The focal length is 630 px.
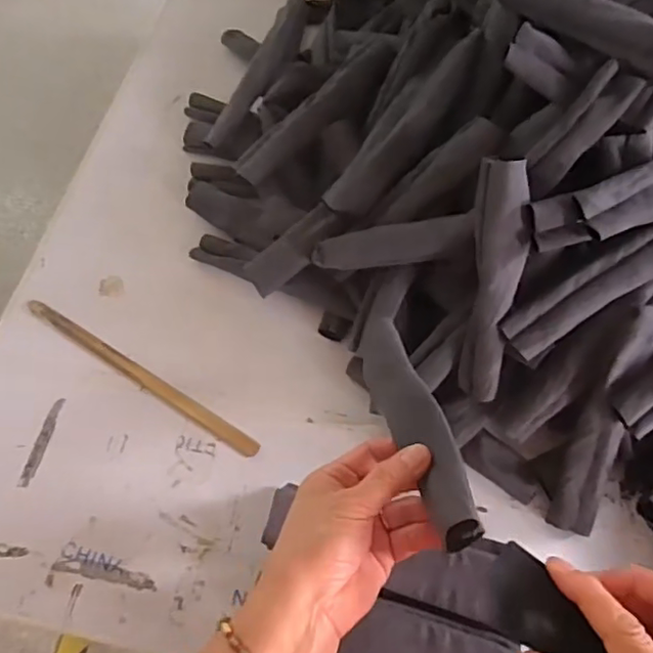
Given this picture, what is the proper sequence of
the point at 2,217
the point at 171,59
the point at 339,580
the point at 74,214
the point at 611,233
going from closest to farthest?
1. the point at 339,580
2. the point at 611,233
3. the point at 74,214
4. the point at 171,59
5. the point at 2,217

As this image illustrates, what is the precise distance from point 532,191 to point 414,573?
29.3cm

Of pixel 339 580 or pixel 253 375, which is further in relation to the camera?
pixel 253 375

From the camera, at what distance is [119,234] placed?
65.4 centimetres

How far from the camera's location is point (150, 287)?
0.627 m

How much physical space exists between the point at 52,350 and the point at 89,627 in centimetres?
24.7

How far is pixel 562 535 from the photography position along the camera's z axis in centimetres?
50.2

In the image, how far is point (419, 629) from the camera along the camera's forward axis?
1.450ft

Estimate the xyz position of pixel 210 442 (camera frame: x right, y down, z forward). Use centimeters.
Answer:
(-10.1, 10.1, 54.8)

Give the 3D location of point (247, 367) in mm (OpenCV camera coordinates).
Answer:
(-74, 39, 588)

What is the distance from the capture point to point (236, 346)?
596 mm

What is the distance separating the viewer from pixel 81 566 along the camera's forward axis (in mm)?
500

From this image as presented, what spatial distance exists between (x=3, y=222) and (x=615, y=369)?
1.564 meters

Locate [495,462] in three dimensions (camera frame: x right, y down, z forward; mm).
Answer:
(142, 113, 525)

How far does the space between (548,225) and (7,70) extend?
2.154m

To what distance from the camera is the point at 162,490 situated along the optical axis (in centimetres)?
52.9

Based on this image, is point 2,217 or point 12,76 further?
point 12,76

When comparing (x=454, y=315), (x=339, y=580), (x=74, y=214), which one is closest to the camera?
(x=339, y=580)

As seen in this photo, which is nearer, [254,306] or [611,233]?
[611,233]

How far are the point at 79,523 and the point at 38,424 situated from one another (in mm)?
101

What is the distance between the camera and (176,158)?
0.701 m

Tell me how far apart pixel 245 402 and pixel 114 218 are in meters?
0.252

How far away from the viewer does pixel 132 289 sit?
625 millimetres
